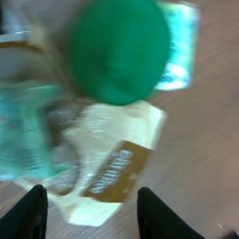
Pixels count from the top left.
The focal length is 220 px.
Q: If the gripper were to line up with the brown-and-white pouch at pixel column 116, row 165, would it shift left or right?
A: right
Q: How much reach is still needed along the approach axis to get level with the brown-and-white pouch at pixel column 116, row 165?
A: approx. 94 mm
